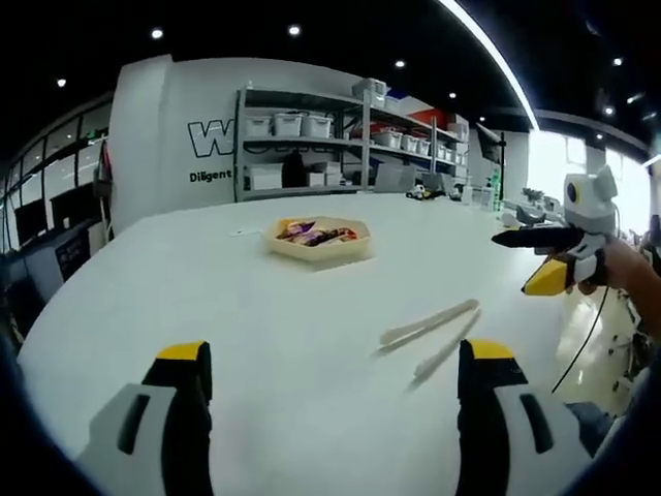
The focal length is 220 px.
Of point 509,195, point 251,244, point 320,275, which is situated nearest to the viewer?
point 320,275

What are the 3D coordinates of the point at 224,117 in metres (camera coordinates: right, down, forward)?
(-1.307, -1.560, 2.003)

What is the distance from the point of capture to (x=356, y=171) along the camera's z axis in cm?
309.0

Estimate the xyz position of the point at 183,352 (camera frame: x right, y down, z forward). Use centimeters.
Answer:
(-7.3, 5.0, 7.7)

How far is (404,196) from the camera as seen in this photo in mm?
1351

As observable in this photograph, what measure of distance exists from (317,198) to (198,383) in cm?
105.9

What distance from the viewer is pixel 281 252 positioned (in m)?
0.36

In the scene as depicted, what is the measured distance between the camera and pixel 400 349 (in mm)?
173

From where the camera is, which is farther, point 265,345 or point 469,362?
point 265,345

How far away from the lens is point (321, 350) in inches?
6.80

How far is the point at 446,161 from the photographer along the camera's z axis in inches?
129.97

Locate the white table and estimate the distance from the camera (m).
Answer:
(186, 289), 0.246 m

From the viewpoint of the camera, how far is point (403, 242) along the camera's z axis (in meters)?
0.46

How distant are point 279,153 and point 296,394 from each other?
2.81 m

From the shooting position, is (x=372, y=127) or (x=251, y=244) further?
(x=372, y=127)

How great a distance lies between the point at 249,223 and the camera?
1.934 ft

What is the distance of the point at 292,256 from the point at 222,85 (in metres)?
2.78

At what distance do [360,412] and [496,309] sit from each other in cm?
21.4

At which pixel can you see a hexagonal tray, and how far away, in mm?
(317, 239), 359 mm
